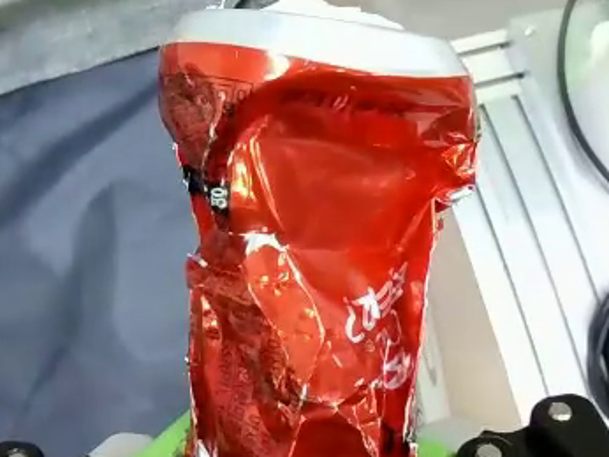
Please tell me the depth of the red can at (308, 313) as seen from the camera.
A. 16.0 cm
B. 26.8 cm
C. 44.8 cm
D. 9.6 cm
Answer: D
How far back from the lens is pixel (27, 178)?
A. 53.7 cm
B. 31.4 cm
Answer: B
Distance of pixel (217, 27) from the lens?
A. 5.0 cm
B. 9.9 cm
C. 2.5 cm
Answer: B
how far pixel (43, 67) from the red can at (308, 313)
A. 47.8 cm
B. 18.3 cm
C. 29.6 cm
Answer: C
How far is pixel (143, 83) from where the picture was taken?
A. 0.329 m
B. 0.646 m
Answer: A
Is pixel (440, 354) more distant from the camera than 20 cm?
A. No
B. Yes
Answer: B
